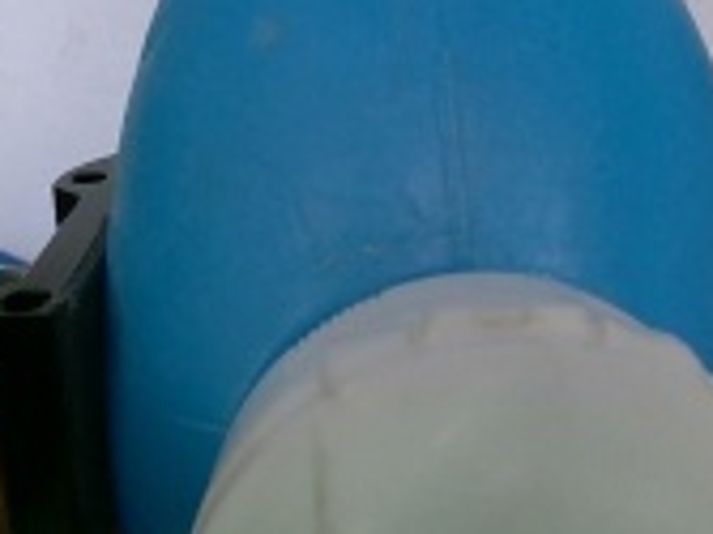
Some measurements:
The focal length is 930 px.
Find the distance between the bottle at (x=429, y=138) and the camera. In cm, please.
7.9 cm.

is the surface at (x=228, y=224) nearer to camera compared to the surface at (x=27, y=181)
Write 1 for yes and 0 for no.
1

Is it the surface at (x=309, y=207) or the surface at (x=36, y=57) that's farther from the camera?
The surface at (x=36, y=57).

what depth is the surface at (x=420, y=83) at
In cm, please.
8.1 cm.

